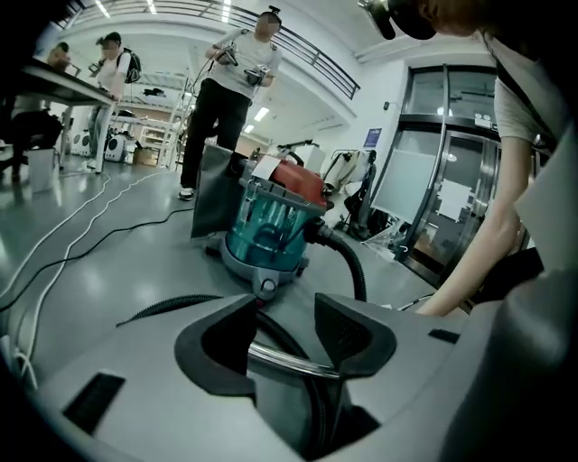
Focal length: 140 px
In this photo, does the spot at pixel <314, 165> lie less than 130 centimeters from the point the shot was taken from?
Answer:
No
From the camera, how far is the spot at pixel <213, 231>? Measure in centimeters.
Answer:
52.3 centimeters
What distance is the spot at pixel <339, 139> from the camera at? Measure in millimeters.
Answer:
2938 millimeters
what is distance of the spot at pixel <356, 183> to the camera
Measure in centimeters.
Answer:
214.5 centimeters
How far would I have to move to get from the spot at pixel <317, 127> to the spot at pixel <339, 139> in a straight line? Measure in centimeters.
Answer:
111.1 centimeters
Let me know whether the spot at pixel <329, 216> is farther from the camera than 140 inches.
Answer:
No
